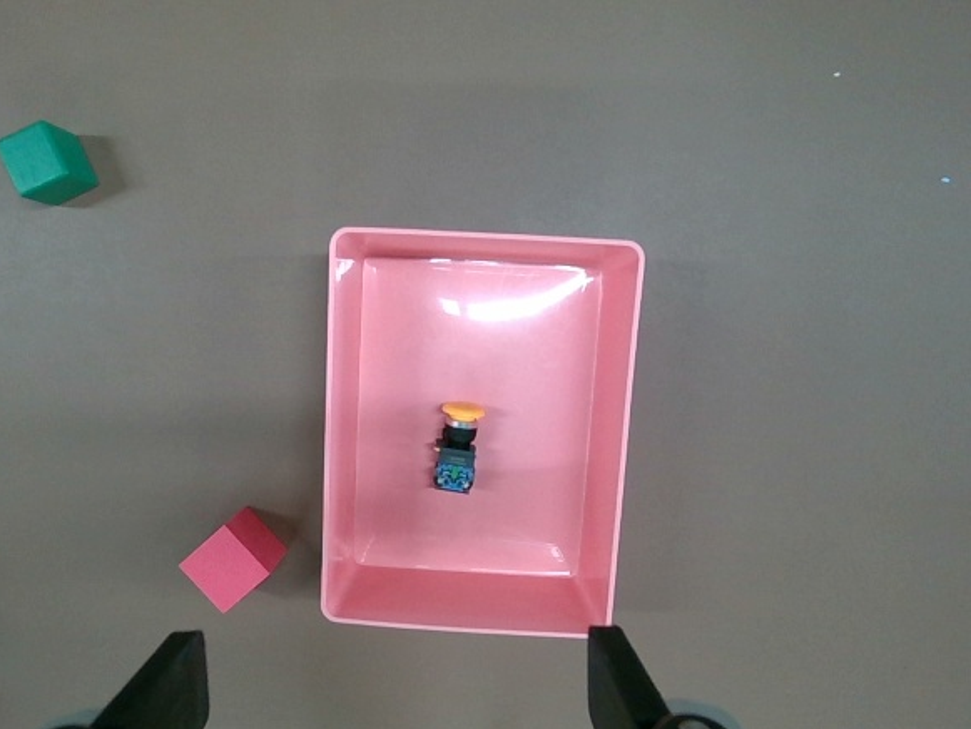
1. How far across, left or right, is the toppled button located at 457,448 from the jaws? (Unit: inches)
right: 1.2 inches
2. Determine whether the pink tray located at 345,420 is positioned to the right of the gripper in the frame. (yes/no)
no
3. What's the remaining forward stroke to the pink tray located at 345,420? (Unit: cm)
40.5 centimetres
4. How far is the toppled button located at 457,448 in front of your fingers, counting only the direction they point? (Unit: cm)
41.3 centimetres
